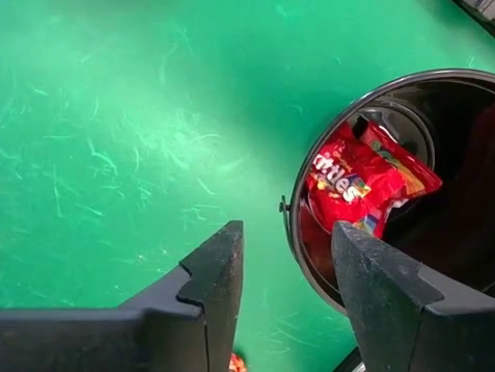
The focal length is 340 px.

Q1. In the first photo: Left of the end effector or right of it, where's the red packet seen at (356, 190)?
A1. Right.

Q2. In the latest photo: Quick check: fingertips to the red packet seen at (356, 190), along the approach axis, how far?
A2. Around 128 mm.

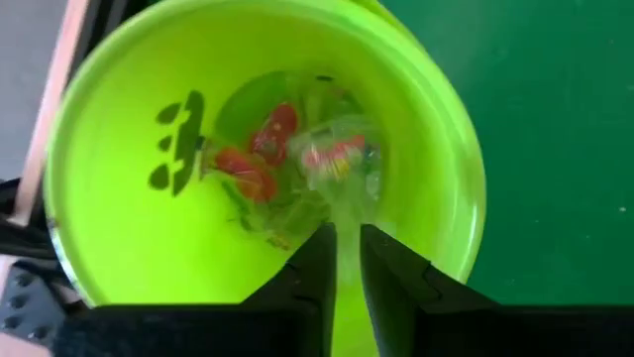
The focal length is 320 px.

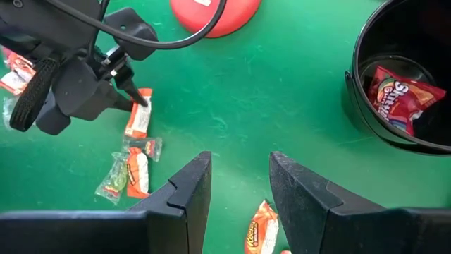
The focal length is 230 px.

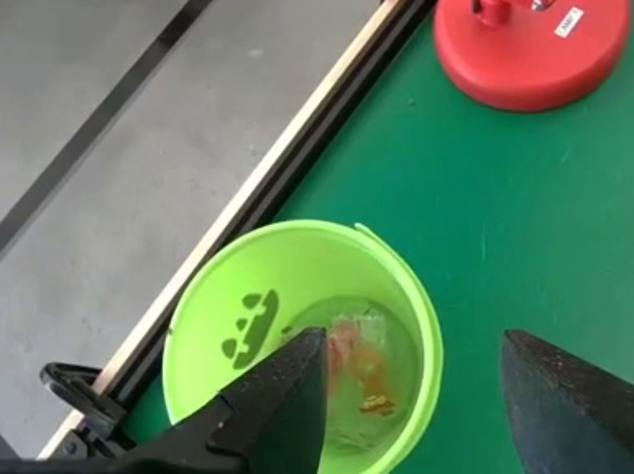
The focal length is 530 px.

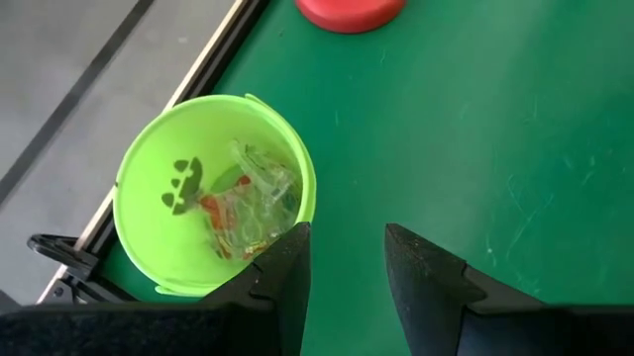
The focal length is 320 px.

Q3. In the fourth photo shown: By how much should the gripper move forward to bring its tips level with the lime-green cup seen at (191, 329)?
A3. Around 177 mm.

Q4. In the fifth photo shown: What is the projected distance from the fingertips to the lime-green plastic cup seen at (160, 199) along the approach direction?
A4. Around 163 mm.

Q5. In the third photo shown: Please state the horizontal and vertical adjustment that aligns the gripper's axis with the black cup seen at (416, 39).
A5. Right: 210 mm, then up: 57 mm.

